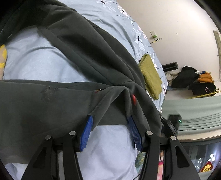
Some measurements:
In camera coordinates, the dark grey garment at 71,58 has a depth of 5.9 inches.
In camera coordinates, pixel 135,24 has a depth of 21.1 inches.
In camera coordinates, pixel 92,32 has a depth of 5.3 inches.
